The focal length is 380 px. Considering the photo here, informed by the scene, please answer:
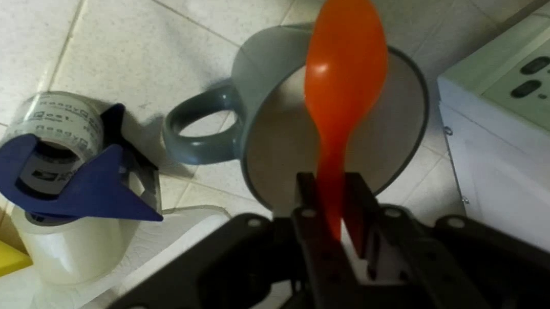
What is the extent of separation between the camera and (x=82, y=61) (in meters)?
0.22

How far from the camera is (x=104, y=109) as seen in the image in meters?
0.23

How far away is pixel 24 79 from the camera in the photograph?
210 millimetres

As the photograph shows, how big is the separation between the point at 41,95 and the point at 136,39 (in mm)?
64

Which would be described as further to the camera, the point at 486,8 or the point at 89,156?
the point at 486,8

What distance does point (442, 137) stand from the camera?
35.2cm

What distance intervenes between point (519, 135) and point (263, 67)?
16.3cm

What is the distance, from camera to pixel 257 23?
0.781 ft

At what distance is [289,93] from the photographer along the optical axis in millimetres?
164

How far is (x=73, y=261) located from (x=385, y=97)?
0.668ft

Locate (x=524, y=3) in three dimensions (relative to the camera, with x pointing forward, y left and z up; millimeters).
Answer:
(300, -191, 116)

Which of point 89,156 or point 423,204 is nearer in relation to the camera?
point 89,156

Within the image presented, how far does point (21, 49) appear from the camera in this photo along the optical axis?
20.2 centimetres

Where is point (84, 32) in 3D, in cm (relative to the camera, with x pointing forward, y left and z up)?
(20.8, 10.7, 6.9)

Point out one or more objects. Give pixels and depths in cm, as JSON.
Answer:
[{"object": "blue tape dispenser", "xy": [91, 194], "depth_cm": 20.1}, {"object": "cream tape roll", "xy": [76, 256], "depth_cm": 22.4}, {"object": "orange spoon", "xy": [345, 67], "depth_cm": 13.9}]

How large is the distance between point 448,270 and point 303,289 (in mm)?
35

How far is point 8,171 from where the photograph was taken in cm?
18.2

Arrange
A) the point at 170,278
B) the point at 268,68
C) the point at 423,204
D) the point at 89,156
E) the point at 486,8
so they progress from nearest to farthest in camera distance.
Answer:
the point at 170,278 < the point at 268,68 < the point at 89,156 < the point at 486,8 < the point at 423,204
